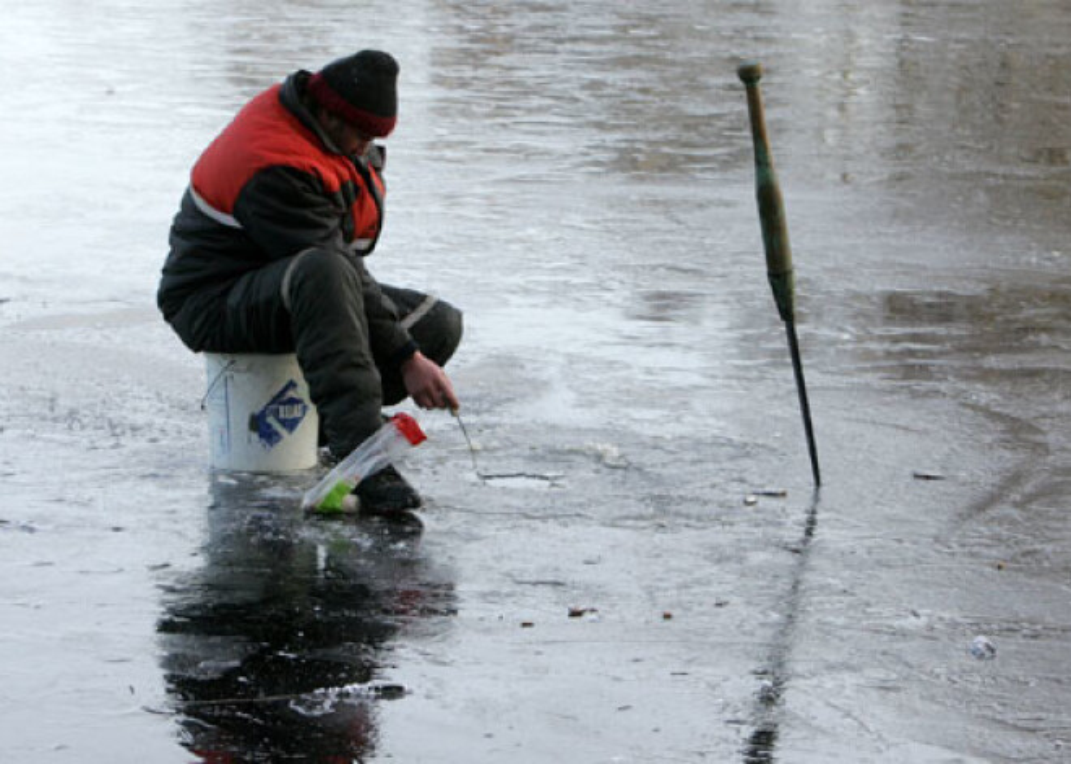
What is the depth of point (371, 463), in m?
11.398
